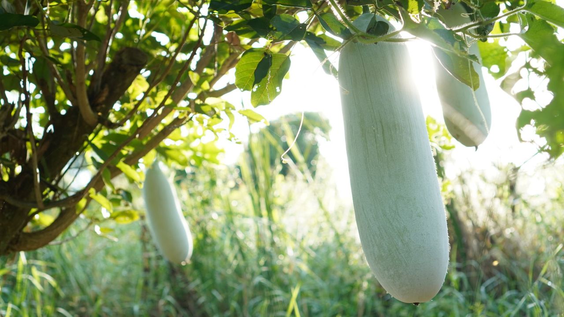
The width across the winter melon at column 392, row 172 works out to 16 centimetres.
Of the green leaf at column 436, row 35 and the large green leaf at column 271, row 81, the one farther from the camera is the large green leaf.
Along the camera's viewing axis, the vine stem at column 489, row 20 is 133 centimetres out.
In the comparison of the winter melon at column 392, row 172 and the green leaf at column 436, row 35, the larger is the winter melon.
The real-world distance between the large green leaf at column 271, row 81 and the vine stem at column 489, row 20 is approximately 48 centimetres.
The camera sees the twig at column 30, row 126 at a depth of 200 centimetres.
